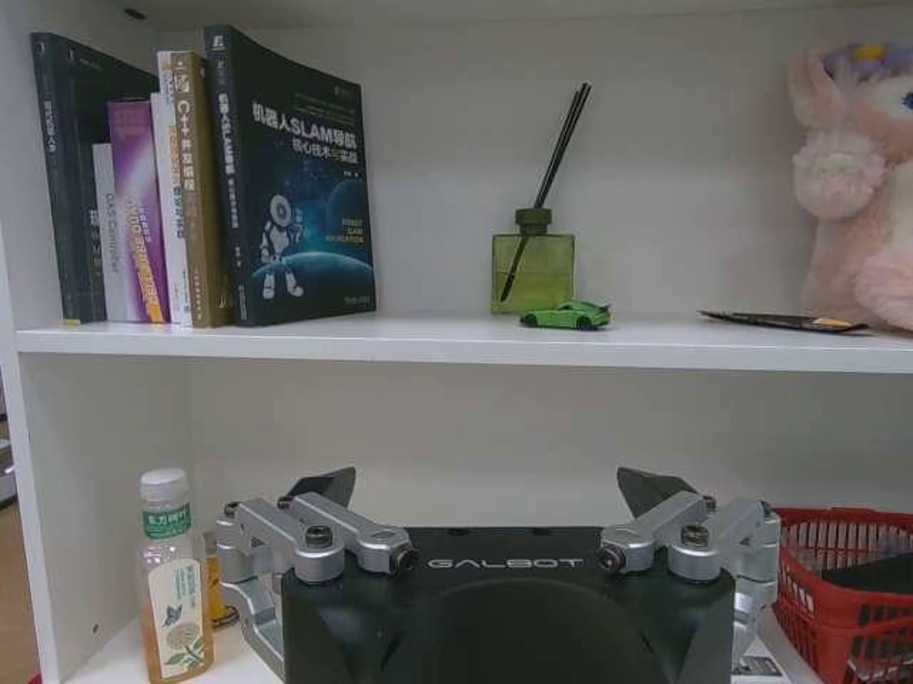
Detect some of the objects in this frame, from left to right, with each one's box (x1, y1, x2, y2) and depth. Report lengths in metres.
- book: [30, 33, 155, 322], 0.506 m
- book: [93, 142, 128, 321], 0.535 m
- book: [108, 100, 170, 323], 0.503 m
- clear bottle with white cap: [137, 467, 214, 684], 0.515 m
- book: [151, 51, 193, 326], 0.486 m
- book: [173, 51, 234, 328], 0.490 m
- book: [205, 26, 375, 325], 0.542 m
- green glass reed diffuser: [491, 84, 591, 314], 0.611 m
- green toy car: [521, 301, 612, 331], 0.488 m
- red plastic basket: [775, 509, 913, 684], 0.504 m
- pink plush toy: [789, 46, 913, 331], 0.456 m

